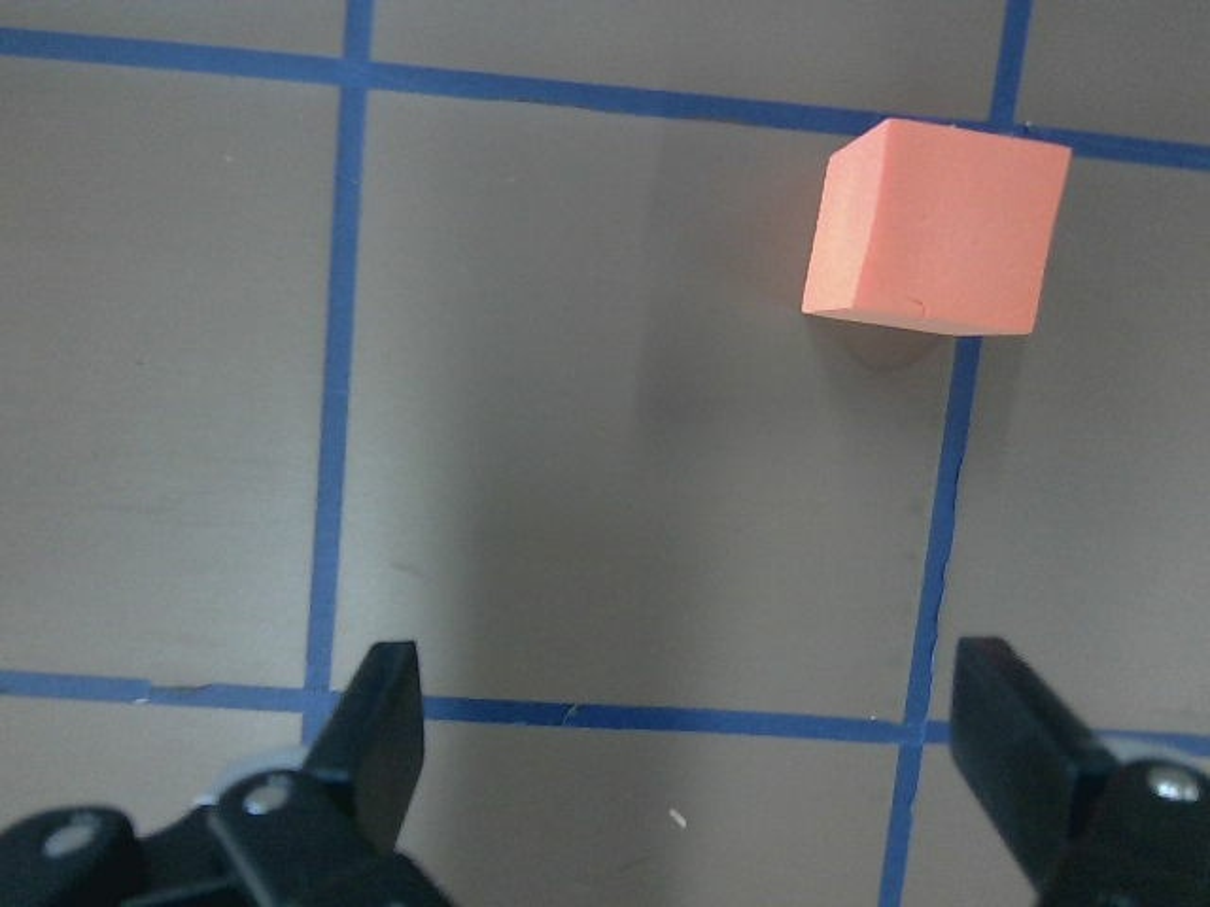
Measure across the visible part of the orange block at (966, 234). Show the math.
Actual size ~ 8.1 cm
Endpoints: (820, 209), (1047, 249)
Size in the image = sqrt((1047 - 820)**2 + (249 - 209)**2) = 230 px
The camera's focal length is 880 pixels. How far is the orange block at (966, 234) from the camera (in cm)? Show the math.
Depth = focal length * actual size / size in the image = 880 * 8.1 / 230 = 31.0 cm
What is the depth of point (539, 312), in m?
0.338
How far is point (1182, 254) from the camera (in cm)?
34.9
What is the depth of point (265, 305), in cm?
33.2
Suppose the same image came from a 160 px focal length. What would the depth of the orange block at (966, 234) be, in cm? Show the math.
Depth = focal length * actual size / size in the image = 160 * 8.1 / 230 = 5.6 cm
